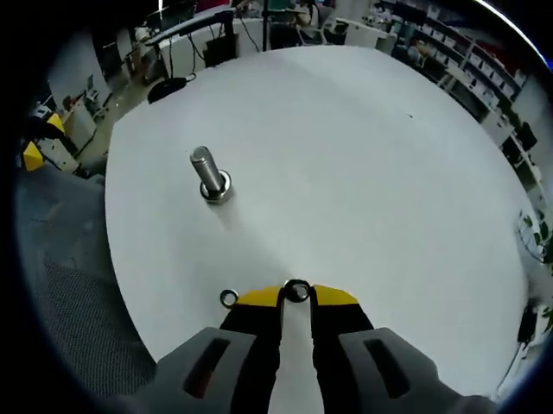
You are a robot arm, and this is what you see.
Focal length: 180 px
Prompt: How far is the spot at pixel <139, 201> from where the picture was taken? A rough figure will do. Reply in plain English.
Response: 0.19 m from the camera.

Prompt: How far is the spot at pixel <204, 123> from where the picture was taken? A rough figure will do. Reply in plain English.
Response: 0.25 m from the camera.

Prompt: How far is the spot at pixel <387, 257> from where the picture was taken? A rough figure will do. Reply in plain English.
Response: 0.17 m from the camera.

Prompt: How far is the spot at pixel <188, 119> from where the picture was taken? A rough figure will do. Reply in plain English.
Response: 0.26 m from the camera.

